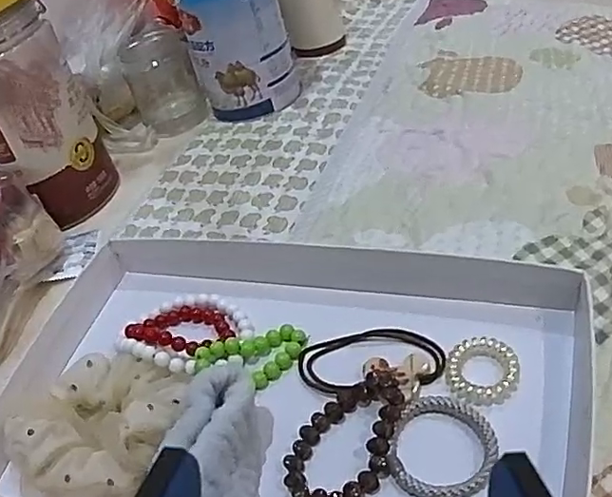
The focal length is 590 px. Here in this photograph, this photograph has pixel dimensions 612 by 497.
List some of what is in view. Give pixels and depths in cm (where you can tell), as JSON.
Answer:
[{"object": "dark bead bracelet", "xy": [342, 446]}, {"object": "black hair tie", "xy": [366, 360]}, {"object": "silver ring", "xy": [447, 450]}, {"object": "grey-blue scrunchie", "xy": [228, 460], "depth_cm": 25.9}, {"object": "white tray", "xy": [575, 384], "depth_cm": 27.9}, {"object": "cream scrunchie", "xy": [81, 431], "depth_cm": 30.0}]

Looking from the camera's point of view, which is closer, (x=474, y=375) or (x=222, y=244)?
(x=474, y=375)

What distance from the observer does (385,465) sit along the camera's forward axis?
26.9 cm

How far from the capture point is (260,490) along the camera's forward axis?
280 mm

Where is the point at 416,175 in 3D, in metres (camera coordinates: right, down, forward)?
(0.088, -0.059, 0.457)

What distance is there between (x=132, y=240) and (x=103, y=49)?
0.301 m

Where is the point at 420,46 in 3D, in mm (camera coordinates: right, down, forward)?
(131, -241, 650)

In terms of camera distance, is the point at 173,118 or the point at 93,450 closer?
the point at 93,450

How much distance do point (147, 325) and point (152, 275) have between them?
9.2 cm

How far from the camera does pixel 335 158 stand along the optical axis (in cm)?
50.0

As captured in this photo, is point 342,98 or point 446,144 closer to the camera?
point 446,144

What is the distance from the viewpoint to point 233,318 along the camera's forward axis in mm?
372

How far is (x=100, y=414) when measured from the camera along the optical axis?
307mm

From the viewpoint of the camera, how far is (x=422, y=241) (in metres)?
0.397

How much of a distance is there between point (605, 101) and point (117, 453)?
504 mm

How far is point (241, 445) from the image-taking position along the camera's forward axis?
0.886ft

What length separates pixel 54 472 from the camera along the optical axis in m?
0.283

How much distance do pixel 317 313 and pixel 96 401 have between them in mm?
147
